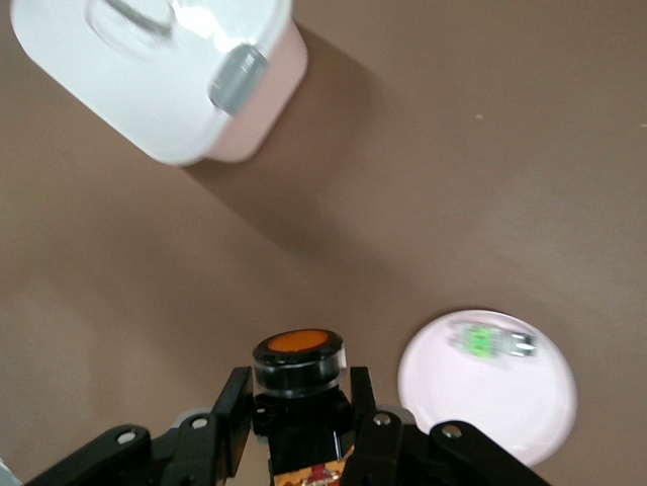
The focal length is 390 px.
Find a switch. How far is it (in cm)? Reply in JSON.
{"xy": [298, 365], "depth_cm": 13.2}
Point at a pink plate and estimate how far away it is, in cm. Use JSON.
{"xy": [494, 406], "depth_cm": 45.7}
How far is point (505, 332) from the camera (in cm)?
43.3
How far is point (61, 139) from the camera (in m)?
0.655
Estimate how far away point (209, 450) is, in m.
0.100
